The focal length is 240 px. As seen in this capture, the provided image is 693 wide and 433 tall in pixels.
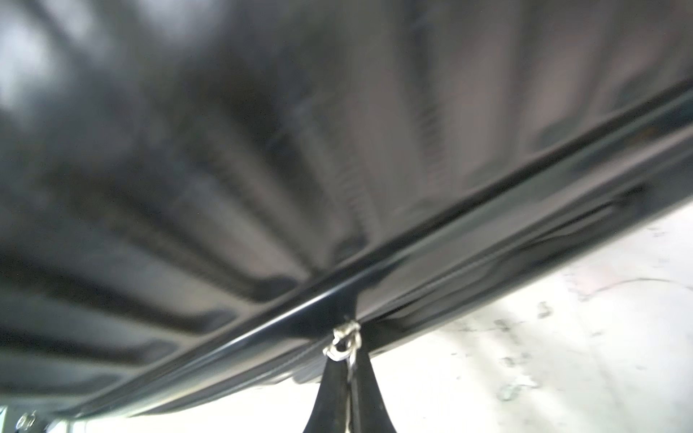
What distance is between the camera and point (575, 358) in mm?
140

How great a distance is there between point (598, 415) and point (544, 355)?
0.030 metres

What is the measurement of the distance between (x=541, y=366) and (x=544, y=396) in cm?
1.4

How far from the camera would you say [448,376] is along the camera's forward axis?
156 millimetres

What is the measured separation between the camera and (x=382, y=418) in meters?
0.063

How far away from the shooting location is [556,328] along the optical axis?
15.0cm

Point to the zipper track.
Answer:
[487,209]

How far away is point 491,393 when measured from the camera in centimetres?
14.5

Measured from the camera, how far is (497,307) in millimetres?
165

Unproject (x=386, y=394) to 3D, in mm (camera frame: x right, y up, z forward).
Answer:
(29, -113, 162)

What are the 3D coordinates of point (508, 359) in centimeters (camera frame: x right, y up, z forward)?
(10.2, -8.5, 15.0)

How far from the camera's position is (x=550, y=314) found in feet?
0.506

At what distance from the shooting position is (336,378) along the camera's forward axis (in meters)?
0.076

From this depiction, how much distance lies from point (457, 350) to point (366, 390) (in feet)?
0.395
